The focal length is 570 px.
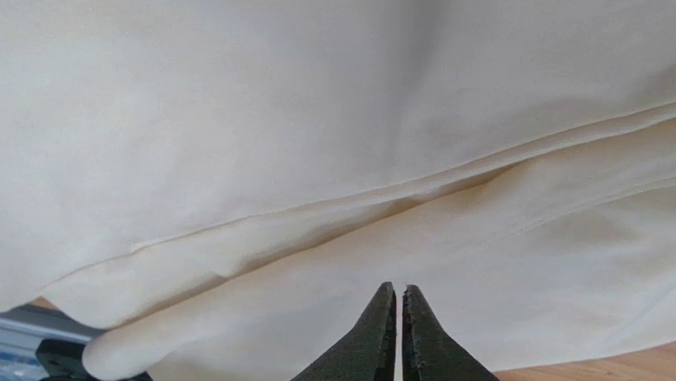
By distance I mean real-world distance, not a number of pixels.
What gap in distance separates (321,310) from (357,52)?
12.9 cm

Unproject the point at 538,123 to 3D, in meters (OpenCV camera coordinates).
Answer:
(0.056, -0.019, 0.154)

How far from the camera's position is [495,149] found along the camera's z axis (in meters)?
0.165

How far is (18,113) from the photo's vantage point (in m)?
0.187

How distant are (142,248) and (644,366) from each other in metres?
0.243

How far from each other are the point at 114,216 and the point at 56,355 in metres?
0.183

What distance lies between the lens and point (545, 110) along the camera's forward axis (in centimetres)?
14.9

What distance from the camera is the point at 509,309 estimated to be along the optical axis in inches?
8.98

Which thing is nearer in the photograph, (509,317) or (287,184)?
(287,184)

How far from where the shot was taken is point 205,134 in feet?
0.603

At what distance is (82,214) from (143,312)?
74 mm

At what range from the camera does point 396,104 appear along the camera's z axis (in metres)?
0.159

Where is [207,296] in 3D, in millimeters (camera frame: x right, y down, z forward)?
(-57, 47, 257)

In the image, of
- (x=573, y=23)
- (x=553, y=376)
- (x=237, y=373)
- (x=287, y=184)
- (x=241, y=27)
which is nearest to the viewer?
(x=573, y=23)

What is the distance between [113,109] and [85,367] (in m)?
0.228

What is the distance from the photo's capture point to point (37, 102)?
183 millimetres

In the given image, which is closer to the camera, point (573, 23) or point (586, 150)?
point (573, 23)

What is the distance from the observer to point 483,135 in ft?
0.529

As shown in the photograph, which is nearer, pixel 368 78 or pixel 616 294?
pixel 368 78

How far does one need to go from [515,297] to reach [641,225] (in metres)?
0.062

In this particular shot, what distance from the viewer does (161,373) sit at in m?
0.348

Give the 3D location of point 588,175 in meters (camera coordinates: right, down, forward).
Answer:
(0.073, -0.005, 0.158)

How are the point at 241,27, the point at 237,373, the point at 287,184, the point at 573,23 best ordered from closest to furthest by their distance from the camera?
the point at 573,23 → the point at 241,27 → the point at 287,184 → the point at 237,373
